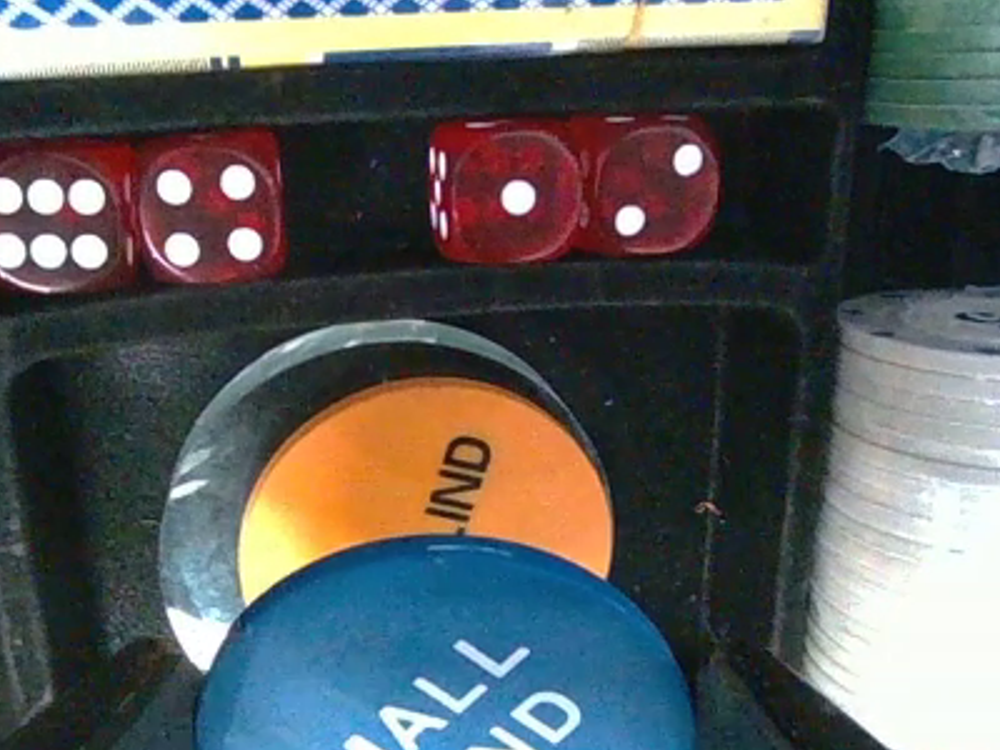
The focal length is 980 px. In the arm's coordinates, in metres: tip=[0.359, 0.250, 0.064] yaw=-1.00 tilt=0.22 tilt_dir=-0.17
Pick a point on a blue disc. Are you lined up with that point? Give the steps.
Blue disc: at (448, 731)
Where the gripper would land: (442, 688)
Error right in the picture ≈ -0.001 m
Error up in the picture ≈ -0.001 m
Picture right, in the arm's axes = (cos(yaw), sin(yaw)) = (cos(-1.00), sin(-1.00)) = (0.540, -0.841)
Picture up, in the arm's axes = (-sin(yaw), cos(yaw)) = (0.841, 0.540)
Move = error right × picture right + error up × picture up = -0.001 × (0.540, -0.841) + (-0.001) × (0.841, 0.540) = (-0.001, 0.000) m
New position = tip + move = (0.359, 0.250) + (-0.001, 0.000) = (0.358, 0.250) m
Length of the move = √((-0.001)² + 0.000²) = 0.001 m
Lined up (within 0.02 m)? 0.001 < 0.02, so yes
